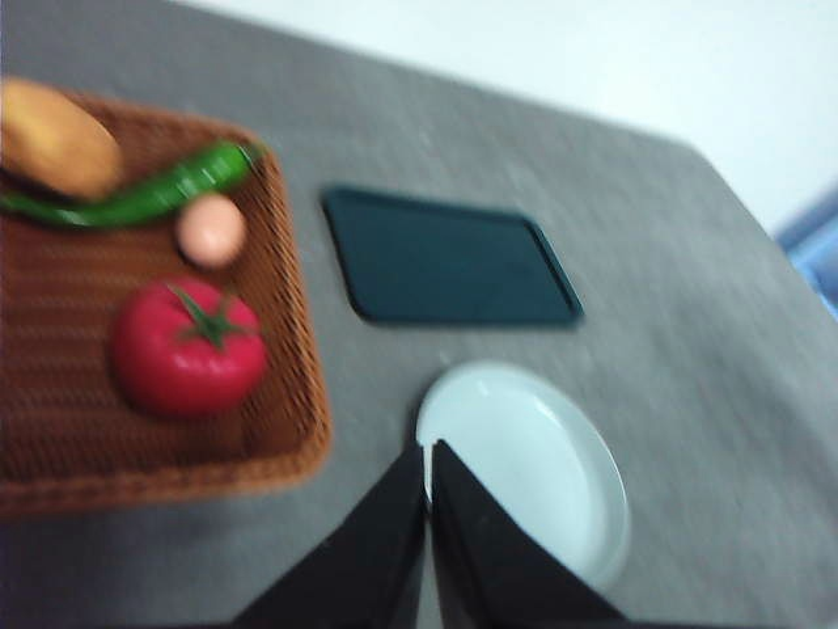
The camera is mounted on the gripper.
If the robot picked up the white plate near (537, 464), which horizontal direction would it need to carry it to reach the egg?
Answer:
left
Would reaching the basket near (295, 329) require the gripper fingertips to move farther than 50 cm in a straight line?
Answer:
No.
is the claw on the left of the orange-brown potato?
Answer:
No.
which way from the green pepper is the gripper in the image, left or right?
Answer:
right
